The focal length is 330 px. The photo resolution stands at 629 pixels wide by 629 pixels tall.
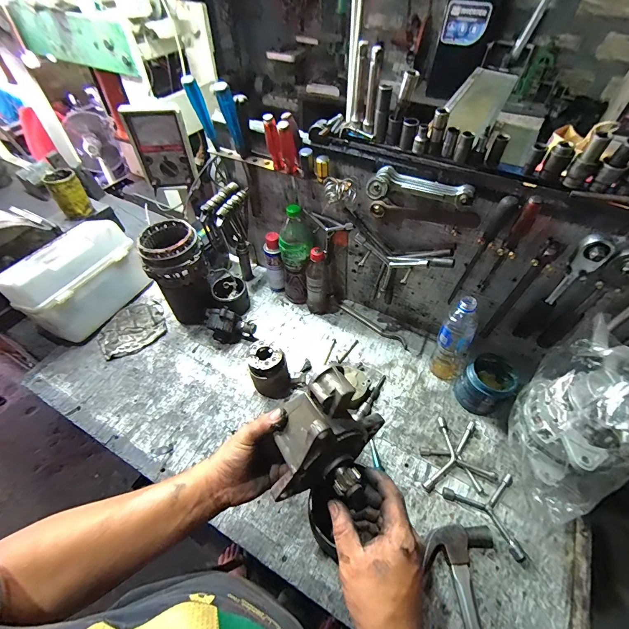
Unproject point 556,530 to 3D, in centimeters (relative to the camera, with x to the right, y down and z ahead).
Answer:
(40.6, 36.3, 54.6)

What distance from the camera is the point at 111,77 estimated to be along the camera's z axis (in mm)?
1173

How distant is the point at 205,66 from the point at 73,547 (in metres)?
1.40

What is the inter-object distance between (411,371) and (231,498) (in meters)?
0.48

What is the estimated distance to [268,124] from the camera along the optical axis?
1.871 feet

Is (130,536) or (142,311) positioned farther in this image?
(142,311)

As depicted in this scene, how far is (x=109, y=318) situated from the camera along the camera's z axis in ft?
2.75

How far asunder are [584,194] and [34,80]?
70.44 inches

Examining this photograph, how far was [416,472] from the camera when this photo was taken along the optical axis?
0.61 meters

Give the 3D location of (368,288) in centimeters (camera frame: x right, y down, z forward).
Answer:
(13.8, -6.7, 82.9)

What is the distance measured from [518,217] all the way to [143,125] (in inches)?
29.65

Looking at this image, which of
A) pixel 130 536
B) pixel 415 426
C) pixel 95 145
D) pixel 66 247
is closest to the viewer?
pixel 130 536

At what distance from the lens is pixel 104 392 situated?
0.72 meters

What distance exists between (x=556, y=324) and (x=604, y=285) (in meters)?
0.12

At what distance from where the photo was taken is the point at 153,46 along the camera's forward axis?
3.571 feet

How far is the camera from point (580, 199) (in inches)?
18.10

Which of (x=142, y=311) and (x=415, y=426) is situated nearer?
(x=415, y=426)

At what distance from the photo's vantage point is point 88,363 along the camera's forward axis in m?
0.76

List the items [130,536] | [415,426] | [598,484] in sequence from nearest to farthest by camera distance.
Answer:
[130,536], [598,484], [415,426]

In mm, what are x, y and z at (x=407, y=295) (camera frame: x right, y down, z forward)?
(215, -45, 755)

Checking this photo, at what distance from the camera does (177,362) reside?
767mm

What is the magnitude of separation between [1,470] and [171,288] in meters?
1.38

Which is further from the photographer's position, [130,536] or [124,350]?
[124,350]
